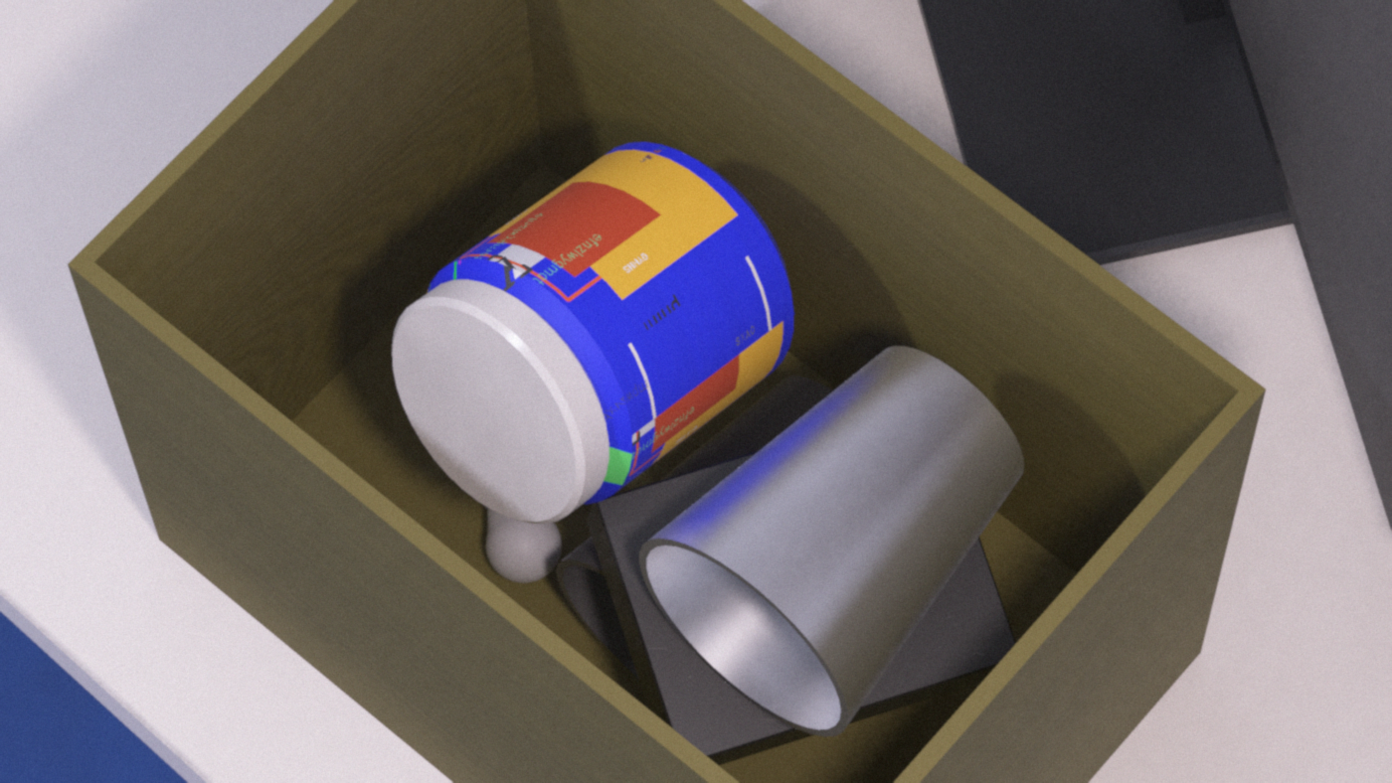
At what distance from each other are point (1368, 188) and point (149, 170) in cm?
47.5

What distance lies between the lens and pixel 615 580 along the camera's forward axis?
140.9cm

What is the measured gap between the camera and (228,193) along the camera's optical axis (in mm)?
1390

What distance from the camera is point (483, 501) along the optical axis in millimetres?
1405

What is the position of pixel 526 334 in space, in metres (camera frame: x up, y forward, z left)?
(0.017, 1.351, 0.051)

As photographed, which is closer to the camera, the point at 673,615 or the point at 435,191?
the point at 673,615

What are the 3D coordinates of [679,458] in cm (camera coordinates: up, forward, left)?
(-2.3, 154.8, 0.6)

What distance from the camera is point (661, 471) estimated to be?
1546 mm

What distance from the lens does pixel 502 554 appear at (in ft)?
4.959

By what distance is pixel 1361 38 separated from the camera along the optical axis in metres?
1.312

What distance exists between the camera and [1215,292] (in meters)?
1.574

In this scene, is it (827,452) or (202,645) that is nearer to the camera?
(827,452)

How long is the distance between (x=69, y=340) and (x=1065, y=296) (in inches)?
15.69

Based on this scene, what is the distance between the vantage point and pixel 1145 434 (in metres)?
1.393

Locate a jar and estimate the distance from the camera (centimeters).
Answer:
[594, 333], 135.6 centimeters

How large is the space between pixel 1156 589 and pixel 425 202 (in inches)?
12.04

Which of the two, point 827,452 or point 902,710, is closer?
point 827,452

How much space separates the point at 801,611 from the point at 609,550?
10.6cm
